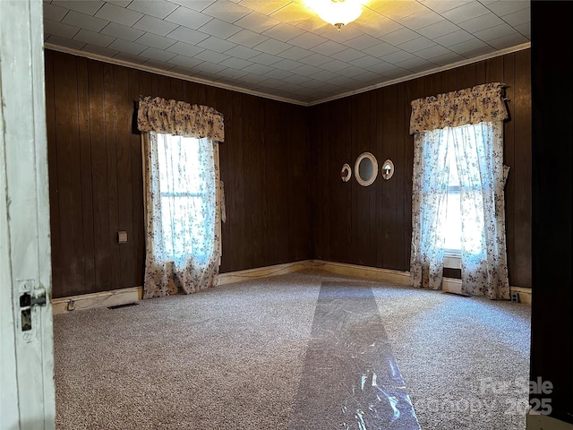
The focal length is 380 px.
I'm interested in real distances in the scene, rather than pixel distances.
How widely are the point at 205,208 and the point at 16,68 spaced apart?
421 centimetres

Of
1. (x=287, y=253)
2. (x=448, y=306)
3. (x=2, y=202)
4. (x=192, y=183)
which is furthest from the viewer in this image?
(x=287, y=253)

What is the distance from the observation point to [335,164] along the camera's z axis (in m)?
5.88

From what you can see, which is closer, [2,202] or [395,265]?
[2,202]

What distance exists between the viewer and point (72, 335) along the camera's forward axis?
3.12 m

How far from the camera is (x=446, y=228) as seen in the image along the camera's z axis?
15.0ft

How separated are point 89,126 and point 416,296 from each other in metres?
4.05

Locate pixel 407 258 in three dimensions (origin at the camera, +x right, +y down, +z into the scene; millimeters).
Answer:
(1598, 572, 4953)

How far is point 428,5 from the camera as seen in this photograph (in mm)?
3094

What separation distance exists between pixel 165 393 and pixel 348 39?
3.46m

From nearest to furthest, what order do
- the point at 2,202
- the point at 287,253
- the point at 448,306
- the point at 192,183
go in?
the point at 2,202
the point at 448,306
the point at 192,183
the point at 287,253

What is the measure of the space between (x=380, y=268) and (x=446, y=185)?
4.81ft

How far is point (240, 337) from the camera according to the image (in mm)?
3068

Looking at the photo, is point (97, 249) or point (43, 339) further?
point (97, 249)

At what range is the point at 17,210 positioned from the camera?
67 cm

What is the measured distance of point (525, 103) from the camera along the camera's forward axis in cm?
392

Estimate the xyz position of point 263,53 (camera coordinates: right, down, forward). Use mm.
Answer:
(-246, -1745, 4059)

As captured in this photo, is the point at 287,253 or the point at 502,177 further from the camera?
the point at 287,253

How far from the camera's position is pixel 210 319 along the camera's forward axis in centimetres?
356

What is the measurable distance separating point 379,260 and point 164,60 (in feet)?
12.3

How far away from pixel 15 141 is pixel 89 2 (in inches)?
117

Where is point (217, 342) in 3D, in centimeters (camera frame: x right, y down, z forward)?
(-54, 100, 295)

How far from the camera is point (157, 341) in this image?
2992 millimetres
